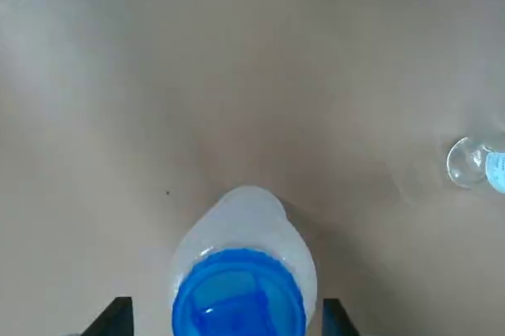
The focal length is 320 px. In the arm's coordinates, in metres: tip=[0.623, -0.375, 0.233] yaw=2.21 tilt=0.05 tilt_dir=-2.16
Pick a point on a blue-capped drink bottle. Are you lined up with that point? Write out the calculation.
Blue-capped drink bottle: pixel (245, 244)
Spot straight below the gripper: (229, 303)
Offset right in the image ≈ 0.007 m
Offset up in the image ≈ 0.027 m
Image right, in the arm's axes = (cos(yaw), sin(yaw)) = (cos(2.21), sin(2.21)) = (-0.597, 0.803)
Image up, in the arm's axes = (-sin(yaw), cos(yaw)) = (-0.803, -0.597)
Move = offset right × image right + offset up × image up = 0.007 × (-0.597, 0.803) + 0.027 × (-0.803, -0.597) = (-0.026, -0.010) m
Goal = tip + move = (0.623, -0.375) + (-0.026, -0.010) = (0.597, -0.385) m
Length of the move = √((-0.026)² + (-0.010)²) = 0.028 m
Lined up (within 0.02 m)? 0.028 ≥ 0.02, so no
